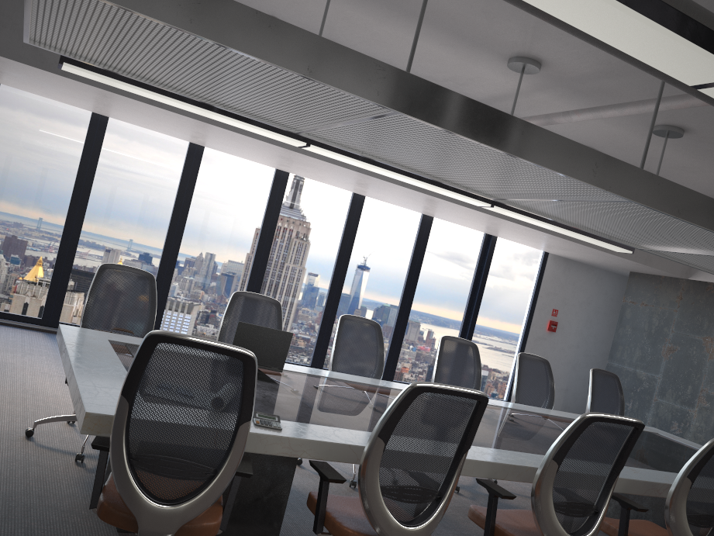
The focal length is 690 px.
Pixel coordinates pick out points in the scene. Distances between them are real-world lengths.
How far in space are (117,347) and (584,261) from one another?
839 cm

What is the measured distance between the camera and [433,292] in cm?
1013

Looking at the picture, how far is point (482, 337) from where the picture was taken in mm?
10540

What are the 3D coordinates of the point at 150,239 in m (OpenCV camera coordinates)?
(-2.49, -0.35, 8.25)

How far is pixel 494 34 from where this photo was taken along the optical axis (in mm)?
4834

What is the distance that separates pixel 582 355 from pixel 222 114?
26.6ft

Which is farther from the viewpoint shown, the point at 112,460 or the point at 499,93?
the point at 499,93

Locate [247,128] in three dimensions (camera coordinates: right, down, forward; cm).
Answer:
(-90, -115, 567)

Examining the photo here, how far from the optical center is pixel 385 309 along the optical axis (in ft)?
32.2

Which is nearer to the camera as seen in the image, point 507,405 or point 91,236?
point 507,405

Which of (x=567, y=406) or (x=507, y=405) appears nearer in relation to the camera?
(x=507, y=405)

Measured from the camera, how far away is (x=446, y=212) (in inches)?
348

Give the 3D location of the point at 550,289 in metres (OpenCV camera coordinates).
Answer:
(3.06, 0.35, 10.98)

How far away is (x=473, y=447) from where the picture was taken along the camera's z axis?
367 centimetres

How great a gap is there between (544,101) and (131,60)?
3.71 m

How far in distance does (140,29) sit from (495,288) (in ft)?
27.1

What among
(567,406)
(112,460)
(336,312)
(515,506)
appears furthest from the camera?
(567,406)

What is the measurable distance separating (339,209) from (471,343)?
3.62m

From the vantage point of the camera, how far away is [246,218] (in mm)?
8755

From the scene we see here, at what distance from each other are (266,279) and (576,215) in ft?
15.7

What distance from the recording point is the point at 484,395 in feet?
9.21

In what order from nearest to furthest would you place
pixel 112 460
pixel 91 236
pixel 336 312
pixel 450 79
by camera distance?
pixel 112 460
pixel 450 79
pixel 91 236
pixel 336 312

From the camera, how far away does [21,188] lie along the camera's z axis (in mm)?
7576
